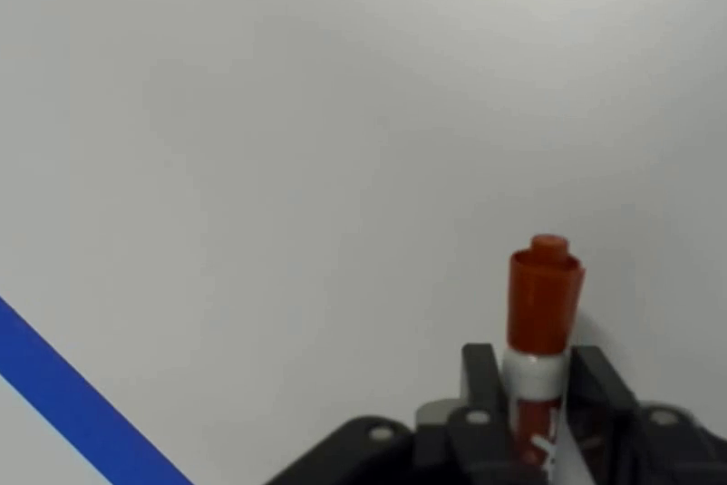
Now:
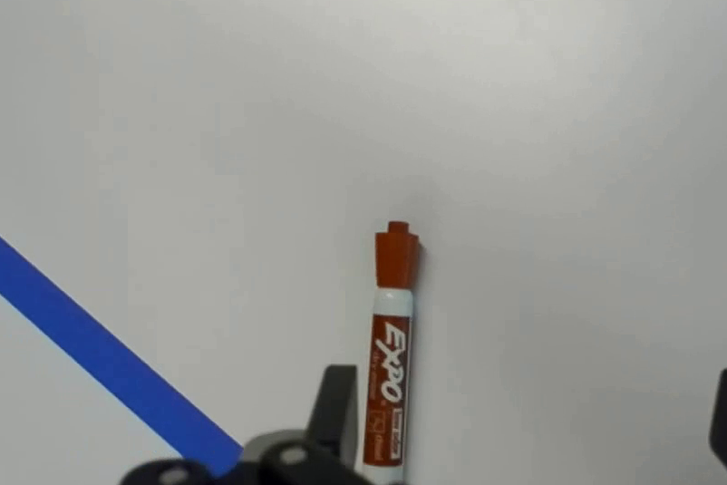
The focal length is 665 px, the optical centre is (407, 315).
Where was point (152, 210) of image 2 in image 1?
[78, 154]
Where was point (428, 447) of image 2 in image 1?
out of view
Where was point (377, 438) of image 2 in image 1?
out of view
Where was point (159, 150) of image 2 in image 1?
[87, 67]
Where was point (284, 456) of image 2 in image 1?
on the gripper
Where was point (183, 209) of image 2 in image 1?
[121, 156]
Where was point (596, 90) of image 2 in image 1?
out of view
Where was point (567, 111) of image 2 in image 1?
[697, 49]
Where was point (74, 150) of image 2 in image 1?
out of view
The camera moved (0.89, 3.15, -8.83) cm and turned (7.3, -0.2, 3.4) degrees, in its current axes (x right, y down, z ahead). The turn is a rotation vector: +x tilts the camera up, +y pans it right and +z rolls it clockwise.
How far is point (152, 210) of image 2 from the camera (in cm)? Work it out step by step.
Match in image 1: (78, 154)
Lens distortion: small
Corrected for the turn = (78, 154) rotated by (-7.3, 0.2, -3.4) degrees = (81, 261)
Shift in x = 81 - 152 = -71 px
Pixels from centre = 81 - 407 = -326 px
Depth = (focal length * move right - pixels from centre * move ahead) / shift = (665 * 0.89 - (-326) * (-8.83)) / (-71) = (591.85 - 2878.58) / (-71) = -2286.73 / (-71) = 32.2 cm
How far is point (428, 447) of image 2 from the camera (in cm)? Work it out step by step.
Match in image 1: out of view, so can't triangulate
Depth by eye ~ 29.4 cm
